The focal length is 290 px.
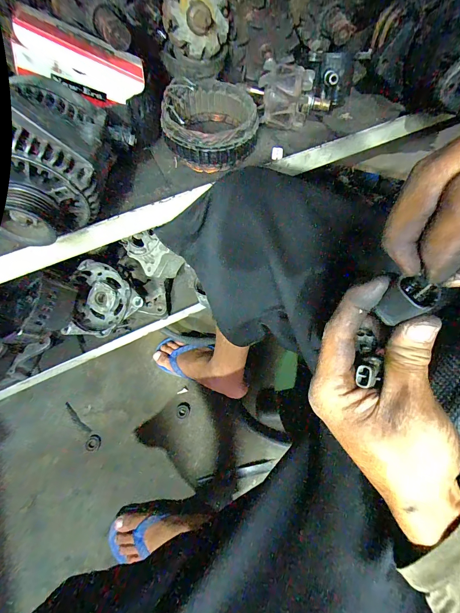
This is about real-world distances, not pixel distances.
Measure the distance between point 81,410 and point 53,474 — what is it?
0.439ft

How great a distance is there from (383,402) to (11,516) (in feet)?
2.596

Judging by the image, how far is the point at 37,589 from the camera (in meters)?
0.560

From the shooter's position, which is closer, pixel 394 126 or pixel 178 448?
pixel 394 126

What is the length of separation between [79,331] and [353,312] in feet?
1.811

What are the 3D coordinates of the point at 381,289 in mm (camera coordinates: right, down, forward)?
(89, -10, 168)

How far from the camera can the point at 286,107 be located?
15.67 inches

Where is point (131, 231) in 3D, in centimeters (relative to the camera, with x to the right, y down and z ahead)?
(-12.9, -10.0, 39.1)

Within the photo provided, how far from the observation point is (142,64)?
0.366 metres

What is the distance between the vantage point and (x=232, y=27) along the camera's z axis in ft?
1.406

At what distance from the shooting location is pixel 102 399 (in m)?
0.735

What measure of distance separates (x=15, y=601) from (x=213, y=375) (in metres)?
0.514

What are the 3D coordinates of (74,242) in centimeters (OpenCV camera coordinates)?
(-19.2, -8.1, 37.0)

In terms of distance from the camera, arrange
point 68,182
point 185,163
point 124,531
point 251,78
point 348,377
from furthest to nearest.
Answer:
1. point 124,531
2. point 251,78
3. point 185,163
4. point 68,182
5. point 348,377

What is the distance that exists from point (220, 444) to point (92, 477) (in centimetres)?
28.4

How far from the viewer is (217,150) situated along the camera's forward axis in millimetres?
372

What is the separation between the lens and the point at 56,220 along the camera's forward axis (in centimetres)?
30.9

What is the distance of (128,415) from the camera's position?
720 millimetres

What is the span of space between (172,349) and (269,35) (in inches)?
25.42

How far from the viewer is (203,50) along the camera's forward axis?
1.419ft

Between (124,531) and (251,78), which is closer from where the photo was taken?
(251,78)

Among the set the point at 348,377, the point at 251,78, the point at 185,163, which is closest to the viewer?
the point at 348,377
